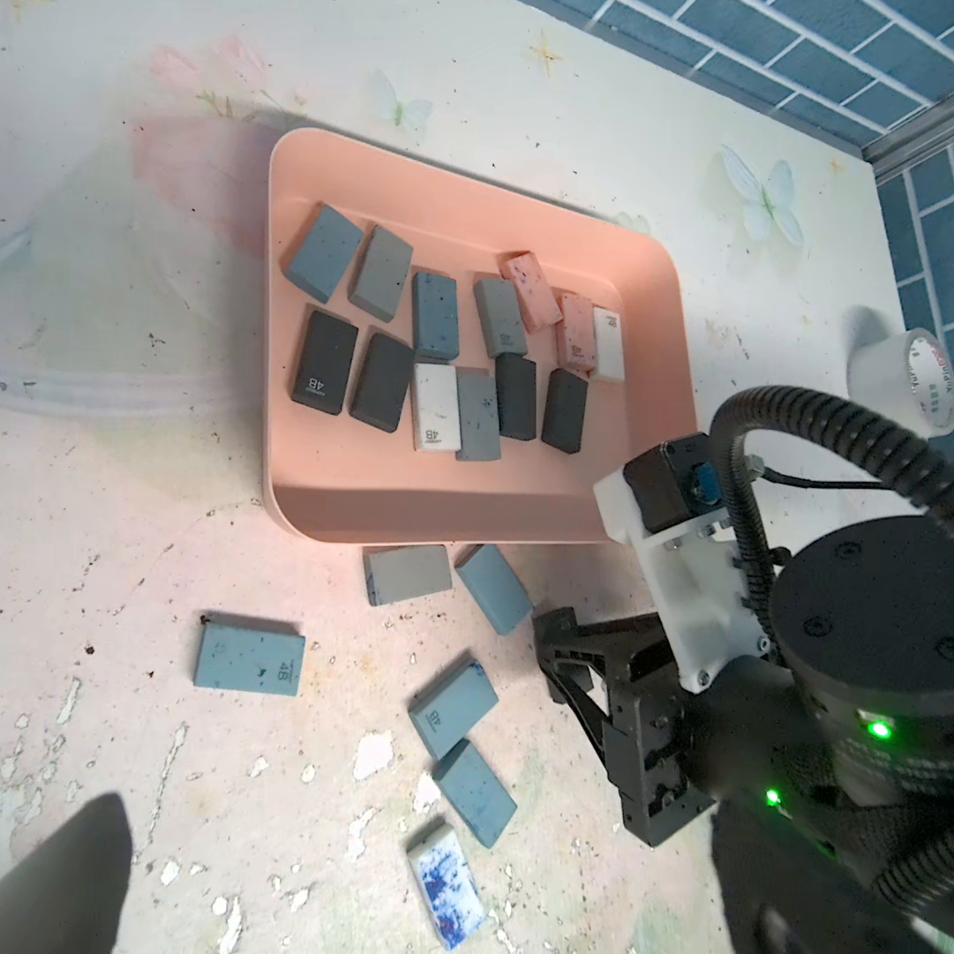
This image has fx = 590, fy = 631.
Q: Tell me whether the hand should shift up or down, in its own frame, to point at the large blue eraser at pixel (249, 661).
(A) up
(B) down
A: B
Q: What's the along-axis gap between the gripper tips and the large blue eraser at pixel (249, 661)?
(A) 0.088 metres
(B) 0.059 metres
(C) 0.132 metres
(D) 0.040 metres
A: C
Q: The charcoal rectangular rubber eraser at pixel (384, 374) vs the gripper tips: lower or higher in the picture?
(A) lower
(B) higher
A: B
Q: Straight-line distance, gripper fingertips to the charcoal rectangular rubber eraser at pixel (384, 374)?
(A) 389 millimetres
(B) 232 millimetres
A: B
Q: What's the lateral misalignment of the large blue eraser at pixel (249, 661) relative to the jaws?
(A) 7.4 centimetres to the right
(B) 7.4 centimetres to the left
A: B
